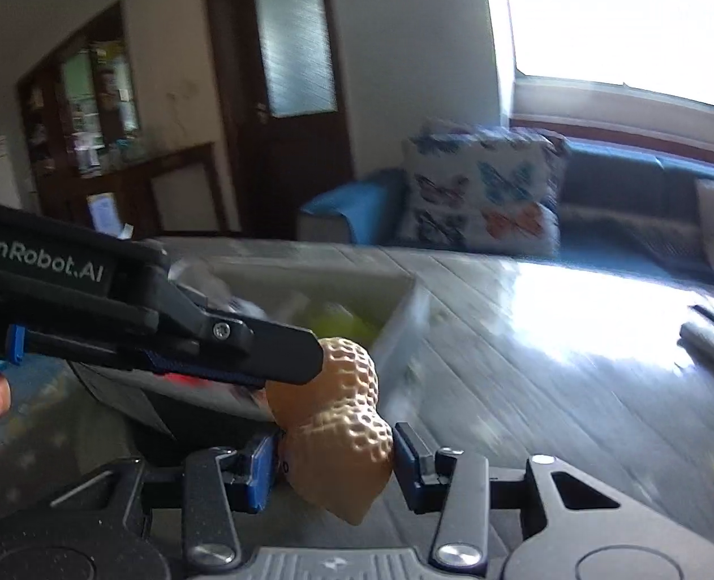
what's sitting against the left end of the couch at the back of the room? it's a light-coloured cushion with butterflies printed on it.
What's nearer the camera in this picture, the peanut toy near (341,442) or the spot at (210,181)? the peanut toy near (341,442)
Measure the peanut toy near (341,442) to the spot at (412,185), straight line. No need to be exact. 5 feet
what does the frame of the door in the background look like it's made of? it looks like dark brown wood.
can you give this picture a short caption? robot gripper holding a toy peanut in a living room
